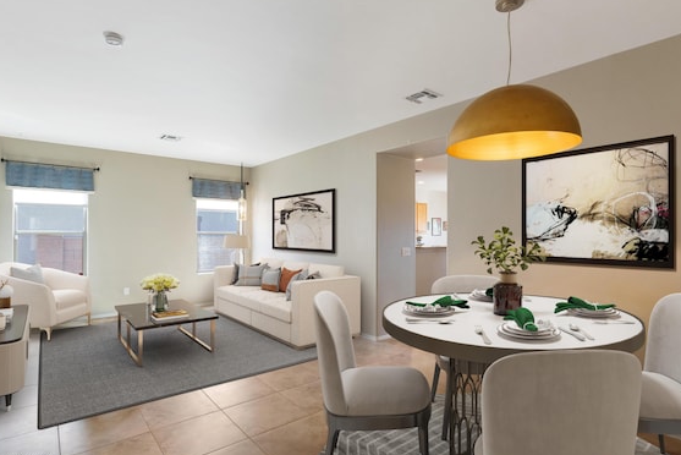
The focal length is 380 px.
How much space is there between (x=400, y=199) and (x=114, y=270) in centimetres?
435

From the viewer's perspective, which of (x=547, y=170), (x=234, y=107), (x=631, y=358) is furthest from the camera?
(x=234, y=107)

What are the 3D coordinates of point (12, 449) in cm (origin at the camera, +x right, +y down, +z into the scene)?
(-191, 129, 222)

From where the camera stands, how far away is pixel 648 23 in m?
2.28

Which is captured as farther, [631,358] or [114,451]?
[114,451]

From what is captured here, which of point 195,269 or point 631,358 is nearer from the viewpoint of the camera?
point 631,358

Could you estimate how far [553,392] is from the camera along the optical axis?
3.34ft

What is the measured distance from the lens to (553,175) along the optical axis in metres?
2.99

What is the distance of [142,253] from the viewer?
19.5 feet

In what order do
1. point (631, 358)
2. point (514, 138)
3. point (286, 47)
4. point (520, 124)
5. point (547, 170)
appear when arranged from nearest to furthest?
1. point (631, 358)
2. point (520, 124)
3. point (514, 138)
4. point (286, 47)
5. point (547, 170)

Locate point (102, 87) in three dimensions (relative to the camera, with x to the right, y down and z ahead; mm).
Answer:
(-2045, -1201, 3238)

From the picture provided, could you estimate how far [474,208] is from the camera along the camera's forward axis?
3527mm

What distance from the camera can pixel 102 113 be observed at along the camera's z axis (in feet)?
12.9

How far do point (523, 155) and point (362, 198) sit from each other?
8.76 ft

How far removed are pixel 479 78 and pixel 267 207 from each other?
432cm

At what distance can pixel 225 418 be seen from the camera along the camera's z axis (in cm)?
261

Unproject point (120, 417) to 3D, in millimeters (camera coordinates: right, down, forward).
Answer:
(-1508, 1300, 2608)

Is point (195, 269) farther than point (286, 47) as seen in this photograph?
Yes

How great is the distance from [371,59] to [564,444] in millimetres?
2508

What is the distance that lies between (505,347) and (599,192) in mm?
2018

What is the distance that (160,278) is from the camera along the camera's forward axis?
3.97 meters

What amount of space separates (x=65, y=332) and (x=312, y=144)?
3930 mm

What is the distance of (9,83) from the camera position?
125 inches
